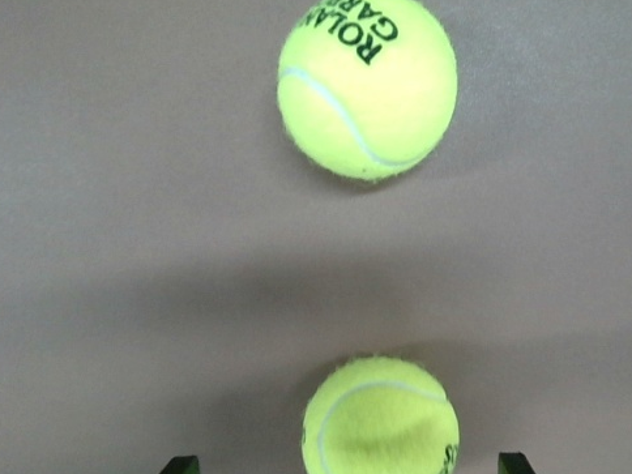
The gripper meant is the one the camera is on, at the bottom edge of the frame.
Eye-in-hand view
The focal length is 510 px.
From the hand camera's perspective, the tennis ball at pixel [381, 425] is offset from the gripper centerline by 0.1cm up.
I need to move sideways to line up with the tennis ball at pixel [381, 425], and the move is 1.1cm right.
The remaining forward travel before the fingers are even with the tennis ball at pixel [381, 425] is 2.9cm.
